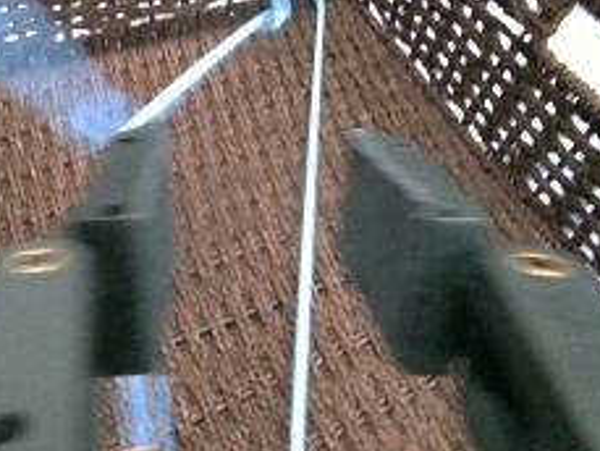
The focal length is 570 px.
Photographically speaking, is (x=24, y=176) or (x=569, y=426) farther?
(x=24, y=176)

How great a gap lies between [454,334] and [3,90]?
0.895 ft

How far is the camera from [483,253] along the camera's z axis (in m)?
0.085

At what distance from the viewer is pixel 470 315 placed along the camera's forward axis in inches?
3.37

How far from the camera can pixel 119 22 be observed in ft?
1.009

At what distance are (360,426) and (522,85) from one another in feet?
0.543

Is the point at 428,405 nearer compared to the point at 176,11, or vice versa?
the point at 428,405

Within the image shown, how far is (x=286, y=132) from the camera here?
11.40 inches

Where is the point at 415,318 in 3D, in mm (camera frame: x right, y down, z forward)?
(17, 14, 91)

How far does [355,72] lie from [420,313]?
0.252 metres

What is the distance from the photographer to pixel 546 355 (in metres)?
0.066

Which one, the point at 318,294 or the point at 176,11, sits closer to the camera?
the point at 318,294

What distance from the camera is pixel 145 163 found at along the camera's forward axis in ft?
0.311

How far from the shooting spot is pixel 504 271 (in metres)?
0.080

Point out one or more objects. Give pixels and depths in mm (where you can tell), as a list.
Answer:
- hanger (307, 255)
- basket floor (234, 347): 225 mm

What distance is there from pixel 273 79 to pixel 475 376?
25.0 cm

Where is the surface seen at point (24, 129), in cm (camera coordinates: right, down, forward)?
(-13.7, -4.8, 26.8)

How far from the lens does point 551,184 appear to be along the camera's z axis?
0.890 feet
